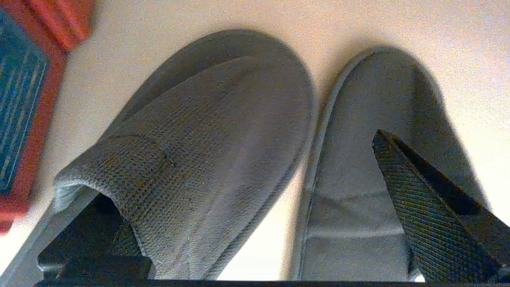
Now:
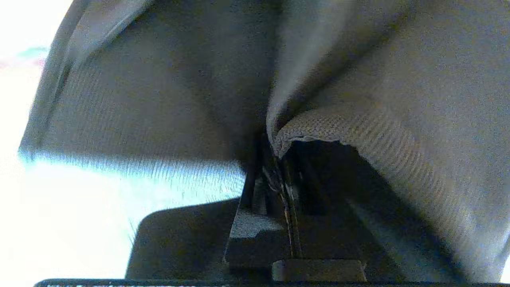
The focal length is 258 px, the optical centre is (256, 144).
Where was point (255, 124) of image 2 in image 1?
out of view
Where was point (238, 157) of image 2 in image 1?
out of view
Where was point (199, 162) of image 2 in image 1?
out of view
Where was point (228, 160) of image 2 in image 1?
out of view
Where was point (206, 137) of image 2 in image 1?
out of view
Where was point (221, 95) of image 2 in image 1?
out of view
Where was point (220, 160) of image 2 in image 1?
out of view
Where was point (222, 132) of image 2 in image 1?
out of view
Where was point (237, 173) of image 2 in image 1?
out of view
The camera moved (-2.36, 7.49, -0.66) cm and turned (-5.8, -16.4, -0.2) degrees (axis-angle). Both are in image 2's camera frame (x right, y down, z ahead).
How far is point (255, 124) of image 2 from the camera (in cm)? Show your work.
Same point in image 1: out of view, so can't triangulate
Depth ≈ 11.6 cm
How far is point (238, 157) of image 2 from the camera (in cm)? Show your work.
Same point in image 1: out of view, so can't triangulate
Depth ≈ 11.5 cm
